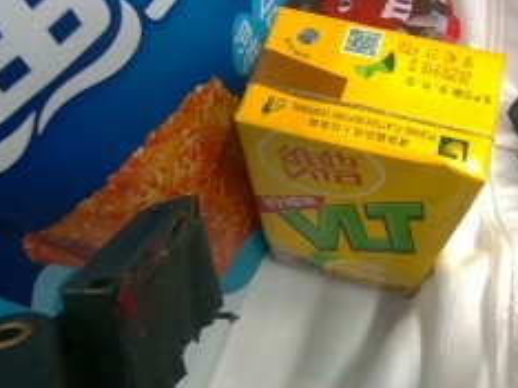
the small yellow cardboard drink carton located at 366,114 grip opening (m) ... 0.060
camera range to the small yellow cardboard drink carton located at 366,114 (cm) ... 11.8
